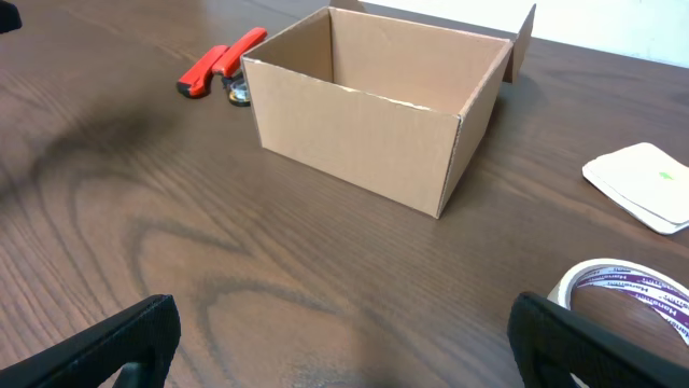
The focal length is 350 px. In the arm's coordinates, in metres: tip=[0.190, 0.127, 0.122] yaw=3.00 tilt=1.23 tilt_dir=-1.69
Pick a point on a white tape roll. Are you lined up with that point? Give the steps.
White tape roll: pixel (624, 290)
Spot straight below the gripper: below the picture
Error right in the picture ≈ 0.189 m
Error up in the picture ≈ 0.083 m
Picture right, in the arm's axes = (cos(yaw), sin(yaw)) = (cos(3.00), sin(3.00)) = (-0.990, 0.141)
Picture up, in the arm's axes = (-sin(yaw), cos(yaw)) = (-0.141, -0.990)
Move = error right × picture right + error up × picture up = 0.189 × (-0.990, 0.141) + 0.083 × (-0.141, -0.990) = (-0.199, -0.056) m
New position = tip + move = (0.190, 0.127) + (-0.199, -0.056) = (-0.009, 0.071) m
Distance to move = √((-0.199)² + (-0.056)²) = 0.207 m
Lined up (within 0.02 m)? 0.207 ≥ 0.02, so no
